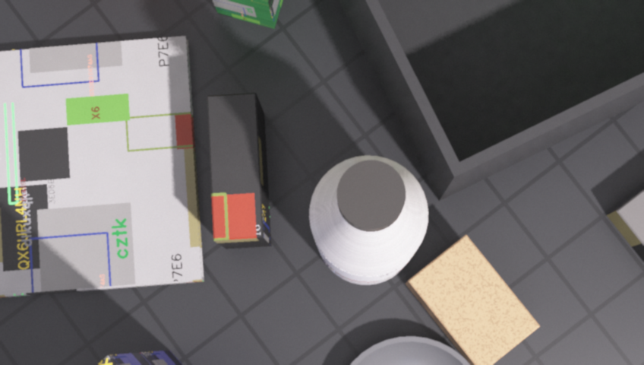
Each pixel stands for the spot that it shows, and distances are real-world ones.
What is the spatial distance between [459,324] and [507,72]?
163mm

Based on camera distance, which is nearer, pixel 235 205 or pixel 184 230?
pixel 235 205

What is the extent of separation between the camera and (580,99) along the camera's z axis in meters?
0.790

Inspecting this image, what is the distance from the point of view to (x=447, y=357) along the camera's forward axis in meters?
0.760

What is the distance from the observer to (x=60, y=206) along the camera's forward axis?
0.781 meters

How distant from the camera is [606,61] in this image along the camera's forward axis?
31.20 inches

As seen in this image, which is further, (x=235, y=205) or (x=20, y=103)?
(x=20, y=103)

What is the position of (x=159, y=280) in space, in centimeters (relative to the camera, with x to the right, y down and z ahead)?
(-9.8, 5.9, 77.4)

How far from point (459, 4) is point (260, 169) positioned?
0.567 ft

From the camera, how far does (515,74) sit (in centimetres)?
79.3

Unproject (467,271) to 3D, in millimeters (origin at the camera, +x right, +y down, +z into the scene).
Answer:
(83, 51, 740)

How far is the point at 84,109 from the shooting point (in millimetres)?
788

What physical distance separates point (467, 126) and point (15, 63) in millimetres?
280

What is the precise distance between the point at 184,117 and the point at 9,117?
0.352 ft

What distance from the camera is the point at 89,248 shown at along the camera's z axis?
2.551ft

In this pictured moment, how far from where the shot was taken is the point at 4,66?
792mm
